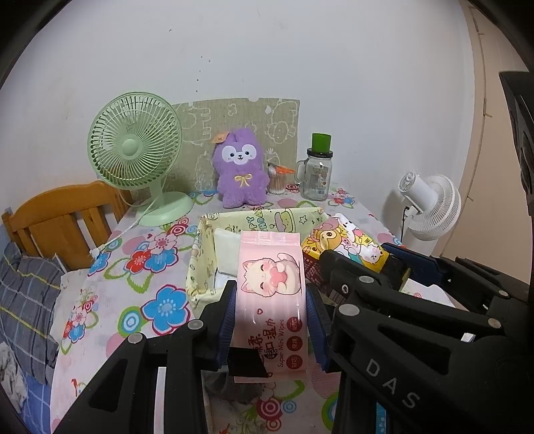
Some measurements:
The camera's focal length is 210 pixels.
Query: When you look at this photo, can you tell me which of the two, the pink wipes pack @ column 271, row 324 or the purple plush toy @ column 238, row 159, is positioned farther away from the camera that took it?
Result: Looks like the purple plush toy.
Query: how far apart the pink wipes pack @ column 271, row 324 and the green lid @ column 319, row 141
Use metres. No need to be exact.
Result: Best guess: 0.50 meters.
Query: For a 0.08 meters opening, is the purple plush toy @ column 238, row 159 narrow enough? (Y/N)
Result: N
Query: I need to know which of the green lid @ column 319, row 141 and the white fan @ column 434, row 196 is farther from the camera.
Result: the white fan
